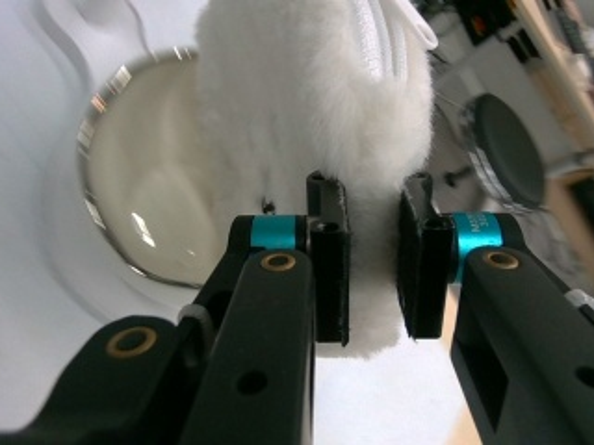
Operator: what is distance of the fluffy white cloth at x=312, y=102 to the camera
Robot: About 112 mm
Operator: Checking: how far is point x=507, y=421 from my camera right now?
Robot: About 59 mm
Operator: Range to point x=490, y=416?
Robot: About 67 mm
Operator: Please give distance of the fluffy white cloth at x=312, y=102 from point x=490, y=416.
Robot: About 86 mm
Operator: Please give distance of point x=39, y=30 from point x=565, y=178.
Robot: About 2397 mm
